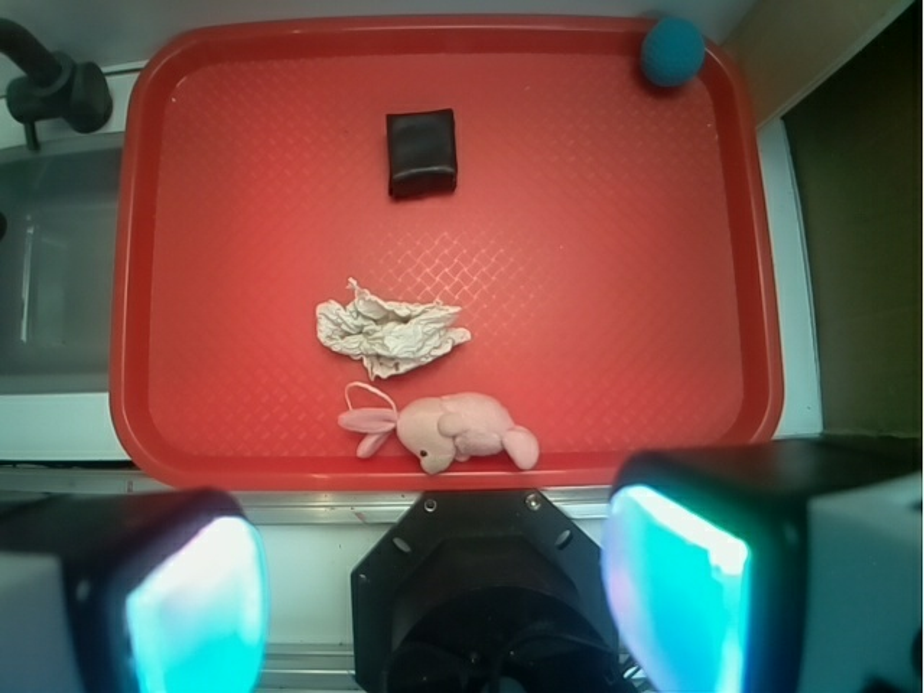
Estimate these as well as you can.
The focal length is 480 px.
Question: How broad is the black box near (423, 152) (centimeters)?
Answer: It's about 4.0 centimeters across.

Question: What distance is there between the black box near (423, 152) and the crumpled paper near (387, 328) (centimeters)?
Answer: It comes to 11.0 centimeters.

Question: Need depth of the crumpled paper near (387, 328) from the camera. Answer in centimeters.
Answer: It's about 27.8 centimeters away.

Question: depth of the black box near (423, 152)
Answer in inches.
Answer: Estimated at 11.3 inches.

